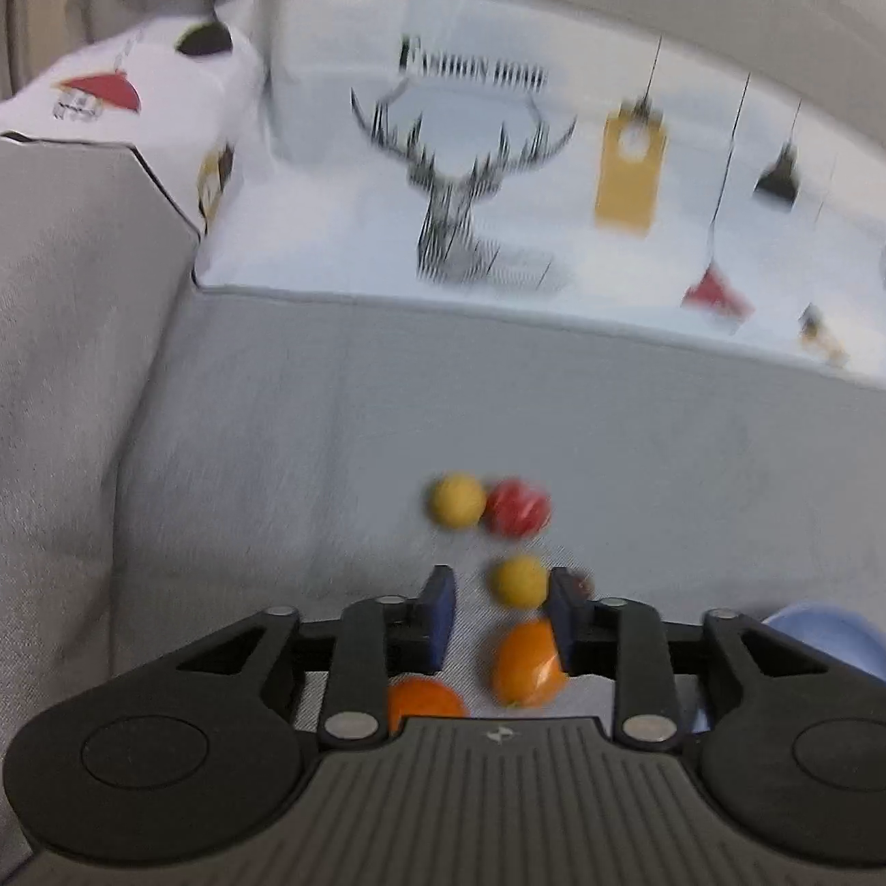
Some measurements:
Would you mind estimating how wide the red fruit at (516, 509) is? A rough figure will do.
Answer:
Around 3 centimetres
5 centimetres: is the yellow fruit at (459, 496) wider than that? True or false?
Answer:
False
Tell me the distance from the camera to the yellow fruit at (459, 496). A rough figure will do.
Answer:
Around 25 centimetres
